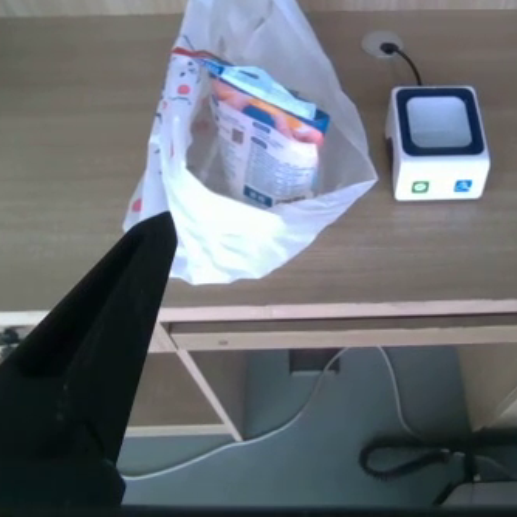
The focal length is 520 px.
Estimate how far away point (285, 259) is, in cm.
47.3
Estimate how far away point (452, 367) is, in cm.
119.0
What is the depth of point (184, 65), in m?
0.453
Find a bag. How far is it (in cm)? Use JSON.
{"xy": [246, 23], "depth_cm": 59.6}
